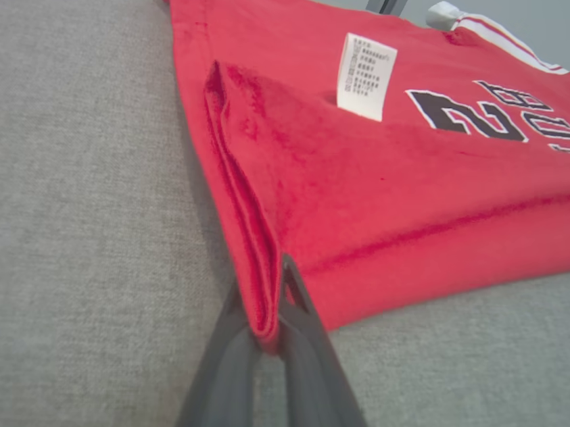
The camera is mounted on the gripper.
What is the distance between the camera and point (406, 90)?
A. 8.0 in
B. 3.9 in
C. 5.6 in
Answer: A. 8.0 in
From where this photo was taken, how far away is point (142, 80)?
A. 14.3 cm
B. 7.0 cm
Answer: A. 14.3 cm
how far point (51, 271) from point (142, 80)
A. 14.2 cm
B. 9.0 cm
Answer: B. 9.0 cm
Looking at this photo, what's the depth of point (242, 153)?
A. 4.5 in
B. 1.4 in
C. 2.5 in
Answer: A. 4.5 in
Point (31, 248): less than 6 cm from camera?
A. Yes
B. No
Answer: B. No
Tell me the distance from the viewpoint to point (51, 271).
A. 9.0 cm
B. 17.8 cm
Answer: A. 9.0 cm
